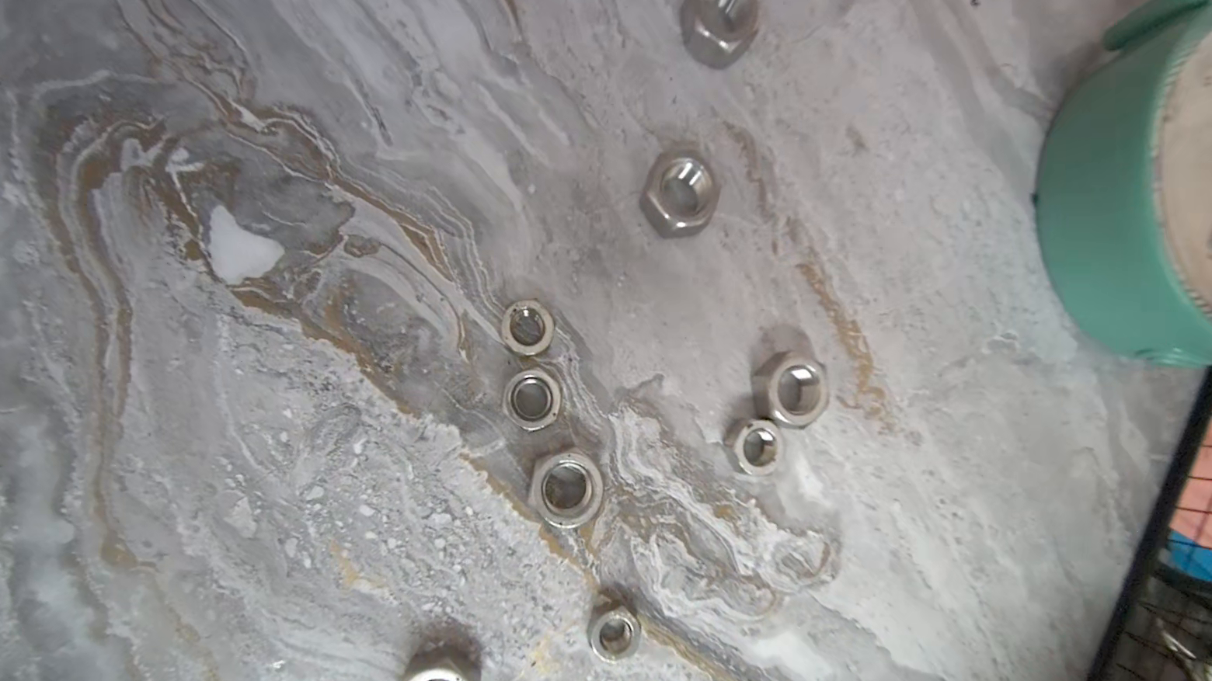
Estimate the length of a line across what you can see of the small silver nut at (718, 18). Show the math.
True size ≈ 2.6 cm
Endpoints: (680, 18), (757, 18)
Size in pixels = 757 - 680 = 77 px
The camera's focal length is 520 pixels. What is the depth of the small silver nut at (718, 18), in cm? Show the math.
Depth = focal length · true size / size in pixels = 520 · 2.6 / 77 = 17.6 cm
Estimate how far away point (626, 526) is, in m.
0.182
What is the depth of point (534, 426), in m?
0.165
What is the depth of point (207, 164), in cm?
15.3
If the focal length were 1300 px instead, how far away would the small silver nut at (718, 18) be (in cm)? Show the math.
Depth = focal length · true size / size in pixels = 1300 · 2.6 / 77 = 43.9 cm
